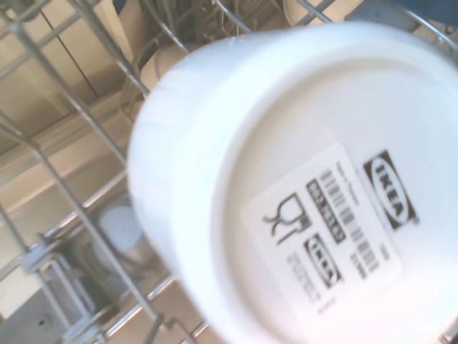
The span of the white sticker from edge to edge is 2.9 cm.
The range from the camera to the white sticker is 10.0 cm.
